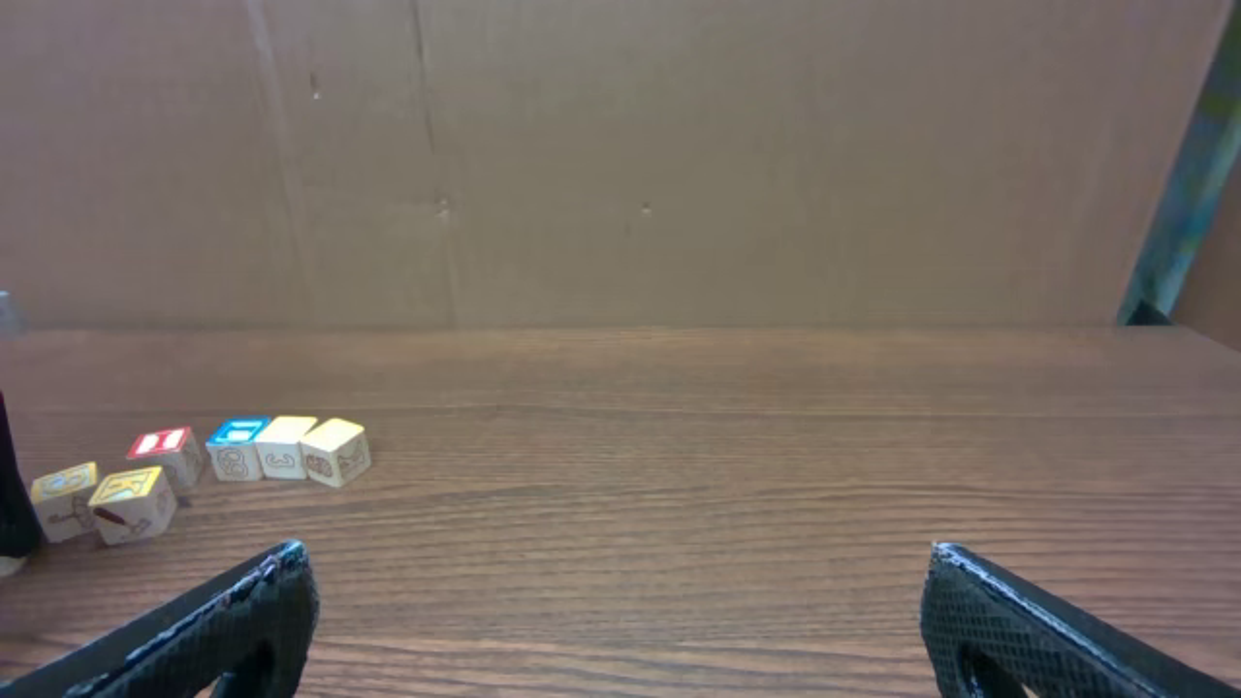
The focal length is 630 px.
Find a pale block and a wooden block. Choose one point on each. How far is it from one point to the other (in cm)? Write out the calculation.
Pale block: pixel (334, 446), depth: about 39.7 cm
Wooden block: pixel (63, 491), depth: about 35.8 cm
Offset across the image: about 14.1 cm
Depth offset = 39.7 - 35.8 = 3.9 cm
Straight-line distance = sqrt(offset across the image^2 + depth offset^2) = sqrt(14.1^2 + 3.9^2) = 14.6 cm
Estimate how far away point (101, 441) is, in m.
0.459
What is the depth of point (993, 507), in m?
0.379
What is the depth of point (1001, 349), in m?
0.573
